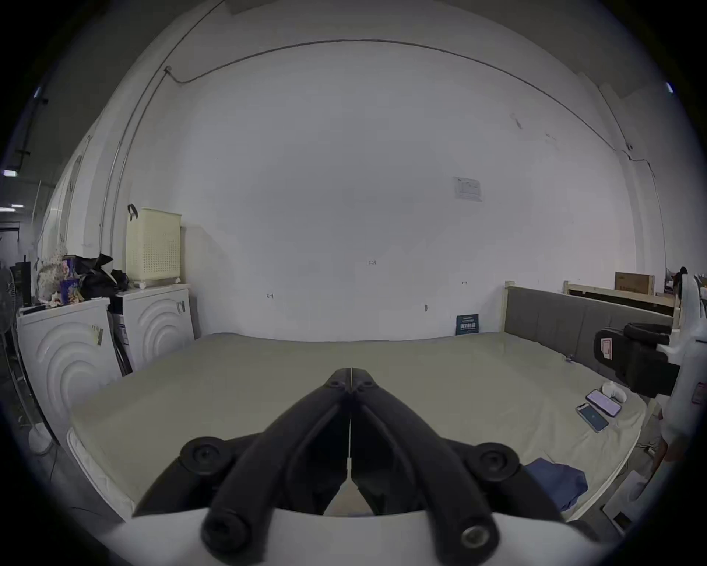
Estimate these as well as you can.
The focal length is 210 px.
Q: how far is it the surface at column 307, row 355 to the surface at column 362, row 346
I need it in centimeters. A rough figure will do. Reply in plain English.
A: The vector from the surface at column 307, row 355 to the surface at column 362, row 346 has a length of 30 cm.
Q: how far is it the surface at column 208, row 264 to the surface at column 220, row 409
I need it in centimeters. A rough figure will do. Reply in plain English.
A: The vector from the surface at column 208, row 264 to the surface at column 220, row 409 has a length of 109 cm.
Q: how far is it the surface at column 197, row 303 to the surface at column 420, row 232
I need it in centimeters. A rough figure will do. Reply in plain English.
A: The vector from the surface at column 197, row 303 to the surface at column 420, row 232 has a length of 161 cm.
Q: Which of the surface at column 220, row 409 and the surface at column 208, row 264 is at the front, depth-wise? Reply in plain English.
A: Between the surface at column 220, row 409 and the surface at column 208, row 264, the one more in the foreground is the surface at column 220, row 409.
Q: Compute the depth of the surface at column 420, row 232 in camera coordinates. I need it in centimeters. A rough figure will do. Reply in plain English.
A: The image puts the surface at column 420, row 232 at a depth of 121 cm.
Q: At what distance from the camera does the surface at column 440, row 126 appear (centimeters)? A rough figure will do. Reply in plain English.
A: The camera is separated from the surface at column 440, row 126 by 114 cm.
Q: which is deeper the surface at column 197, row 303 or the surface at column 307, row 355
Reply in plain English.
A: Measured from the camera, the farther of the surface at column 197, row 303 and the surface at column 307, row 355 is the surface at column 197, row 303.
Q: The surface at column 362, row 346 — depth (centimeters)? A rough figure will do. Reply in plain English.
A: Along the camera's viewing axis, the surface at column 362, row 346 is 111 cm out.
